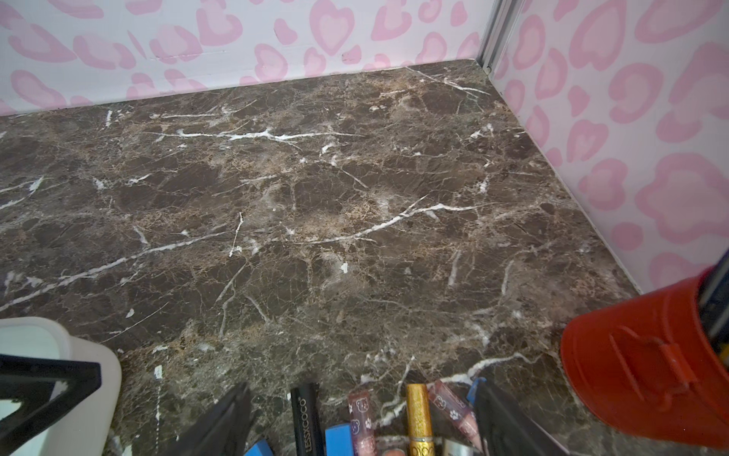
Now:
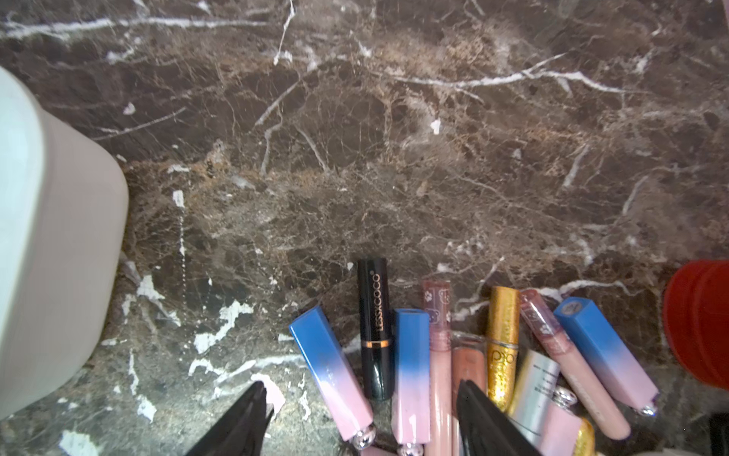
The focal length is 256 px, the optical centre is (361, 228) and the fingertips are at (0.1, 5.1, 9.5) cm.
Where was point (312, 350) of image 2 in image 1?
out of view
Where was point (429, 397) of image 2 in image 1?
out of view
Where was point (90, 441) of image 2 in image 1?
out of view
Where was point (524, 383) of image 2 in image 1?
out of view
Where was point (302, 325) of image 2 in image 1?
out of view
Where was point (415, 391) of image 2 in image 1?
out of view
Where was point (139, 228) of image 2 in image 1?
[127, 404]
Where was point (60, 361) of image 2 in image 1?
out of view
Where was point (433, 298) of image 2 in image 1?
[353, 409]
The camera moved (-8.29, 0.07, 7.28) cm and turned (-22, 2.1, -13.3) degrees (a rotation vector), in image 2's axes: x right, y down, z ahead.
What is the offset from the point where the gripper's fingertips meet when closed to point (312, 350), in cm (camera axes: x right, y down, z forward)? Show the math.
Same point in image 1: out of view, so can't triangulate
Estimated depth ≈ 15.2 cm
Right of the camera ≈ -2.9 cm
Down from the camera ≈ 6.8 cm
Offset = (right, down, depth) - fingertips = (-2.9, 6.8, 15.2) - (0.1, 5.1, 9.5) = (-3.0, 1.7, 5.7) cm
Between the fingers? no
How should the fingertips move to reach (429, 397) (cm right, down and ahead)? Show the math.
Same point in image 1: out of view, so can't triangulate
Estimated depth ≈ 15.7 cm
Right of the camera ≈ 4.1 cm
Down from the camera ≈ 9.6 cm
Offset = (right, down, depth) - fingertips = (4.1, 9.6, 15.7) - (0.1, 5.1, 9.5) = (4.0, 4.5, 6.2) cm
Between the fingers? no
